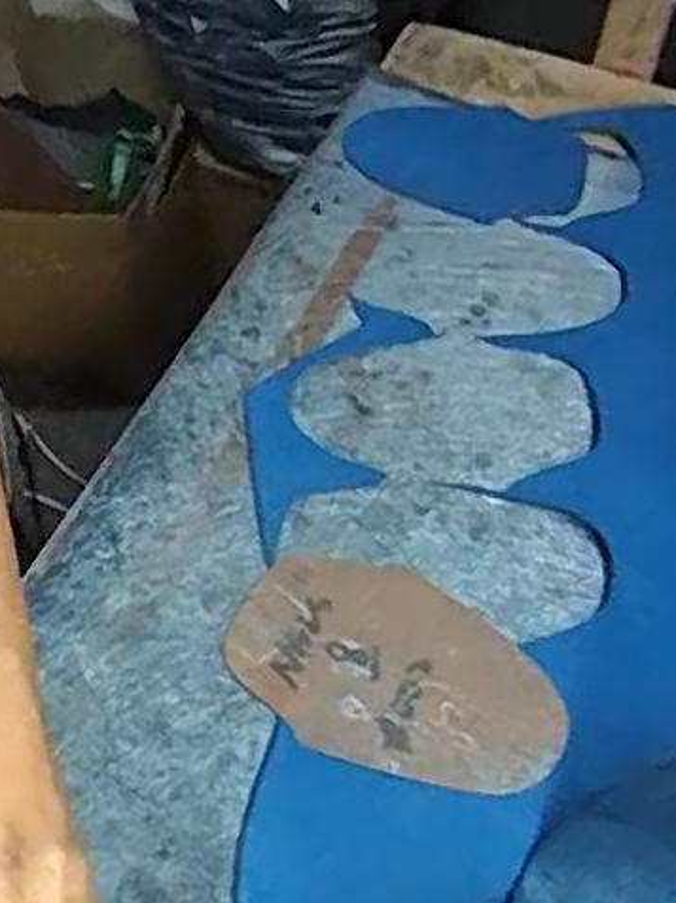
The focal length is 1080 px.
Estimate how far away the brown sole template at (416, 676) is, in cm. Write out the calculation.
Opposite edges: (252, 589), (545, 778)
Real size ≈ 14.4 cm
Size in the image = √((545 - 252)² + (778 - 589)²) = 349 px
Depth = focal length · real size / size in the image = 1080 · 14.4 / 349 = 44.6 cm
